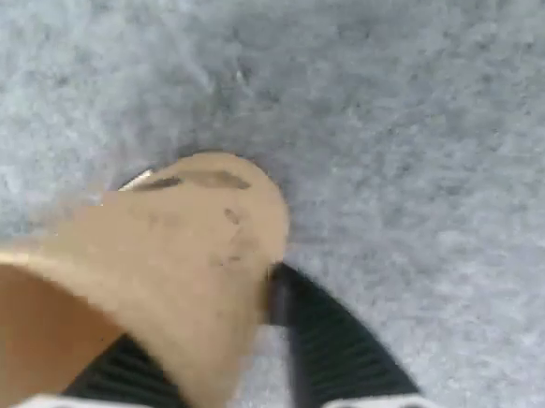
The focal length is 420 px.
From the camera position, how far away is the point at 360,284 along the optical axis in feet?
0.584

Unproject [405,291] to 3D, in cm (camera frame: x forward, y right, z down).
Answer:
(17.9, 5.5, 3.6)

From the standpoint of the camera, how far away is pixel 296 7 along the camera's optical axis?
0.126 metres

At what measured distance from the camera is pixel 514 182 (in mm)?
152

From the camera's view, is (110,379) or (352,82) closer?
(110,379)

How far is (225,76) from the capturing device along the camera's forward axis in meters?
0.137

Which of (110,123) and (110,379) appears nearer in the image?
(110,379)

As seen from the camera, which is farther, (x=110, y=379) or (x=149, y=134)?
(x=149, y=134)

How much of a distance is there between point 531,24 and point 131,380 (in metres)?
0.142

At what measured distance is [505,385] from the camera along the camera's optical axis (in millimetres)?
204

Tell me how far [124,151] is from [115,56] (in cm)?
3.3

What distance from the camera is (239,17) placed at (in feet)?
0.421

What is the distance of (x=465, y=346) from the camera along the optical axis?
19.4cm

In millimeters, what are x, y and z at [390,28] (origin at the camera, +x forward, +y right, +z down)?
(129, 35, -53)

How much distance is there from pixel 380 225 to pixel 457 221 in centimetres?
2.8

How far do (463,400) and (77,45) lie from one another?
226 millimetres

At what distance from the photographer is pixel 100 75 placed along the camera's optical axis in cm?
13.9

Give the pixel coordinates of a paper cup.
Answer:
[155,262]
